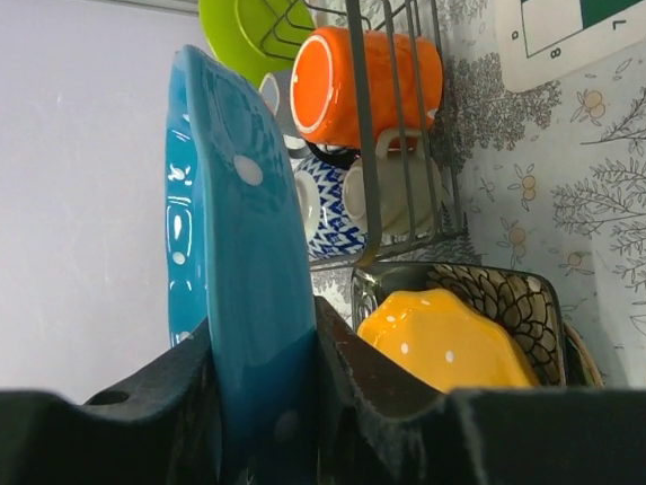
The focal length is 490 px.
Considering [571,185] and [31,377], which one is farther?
[31,377]

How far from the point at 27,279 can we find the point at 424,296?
0.640 meters

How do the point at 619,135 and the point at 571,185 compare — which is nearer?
the point at 619,135

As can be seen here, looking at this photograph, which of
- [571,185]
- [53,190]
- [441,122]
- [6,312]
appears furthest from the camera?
[53,190]

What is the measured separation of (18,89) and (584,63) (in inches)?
30.70

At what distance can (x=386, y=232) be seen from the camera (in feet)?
1.211

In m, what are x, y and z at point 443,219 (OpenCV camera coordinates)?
(0.096, -0.018, 0.403)

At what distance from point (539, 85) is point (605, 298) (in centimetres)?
13.9

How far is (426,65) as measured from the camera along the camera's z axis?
14.09 inches

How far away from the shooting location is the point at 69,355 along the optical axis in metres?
0.732

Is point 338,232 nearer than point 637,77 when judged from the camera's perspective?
No

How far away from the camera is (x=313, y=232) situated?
44.8 centimetres

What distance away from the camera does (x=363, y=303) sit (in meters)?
0.427

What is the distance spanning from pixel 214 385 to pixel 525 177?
30.4cm

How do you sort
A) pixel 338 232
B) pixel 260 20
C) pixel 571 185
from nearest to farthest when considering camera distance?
pixel 571 185 → pixel 338 232 → pixel 260 20

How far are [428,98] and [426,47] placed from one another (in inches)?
1.49

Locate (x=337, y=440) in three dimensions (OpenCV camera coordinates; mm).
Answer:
(2, 34, 83)

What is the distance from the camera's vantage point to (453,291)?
14.07 inches

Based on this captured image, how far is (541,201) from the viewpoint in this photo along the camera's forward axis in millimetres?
329

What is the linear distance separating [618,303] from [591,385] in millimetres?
49

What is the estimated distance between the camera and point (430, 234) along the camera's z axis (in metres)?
0.380

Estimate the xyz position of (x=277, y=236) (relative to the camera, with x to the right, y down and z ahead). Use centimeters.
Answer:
(-1.0, -0.1, 11.0)

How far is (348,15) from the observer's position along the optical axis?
0.310m
